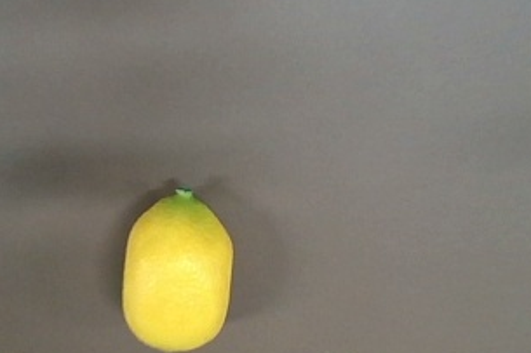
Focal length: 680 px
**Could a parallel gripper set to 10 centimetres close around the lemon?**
yes

